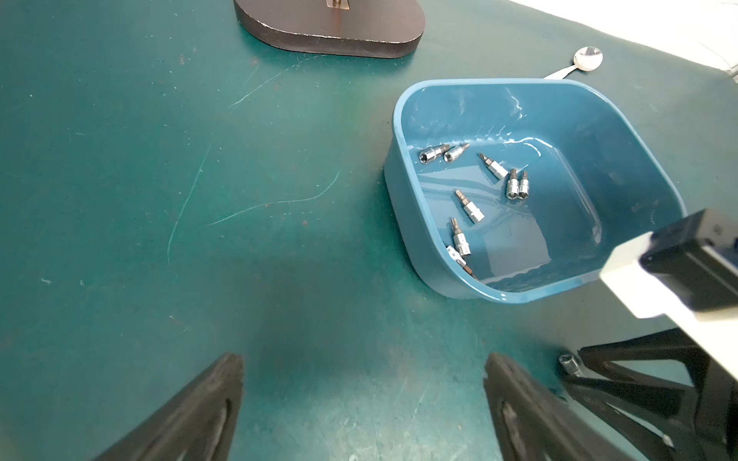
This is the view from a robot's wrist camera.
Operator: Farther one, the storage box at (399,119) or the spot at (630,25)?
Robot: spot at (630,25)
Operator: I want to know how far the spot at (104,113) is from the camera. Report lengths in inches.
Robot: 7.9
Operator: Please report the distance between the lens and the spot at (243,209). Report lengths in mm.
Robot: 197
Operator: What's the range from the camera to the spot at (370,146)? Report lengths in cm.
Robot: 24.5
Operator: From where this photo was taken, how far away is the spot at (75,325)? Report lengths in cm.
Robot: 15.0
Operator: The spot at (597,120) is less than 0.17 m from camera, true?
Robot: No.
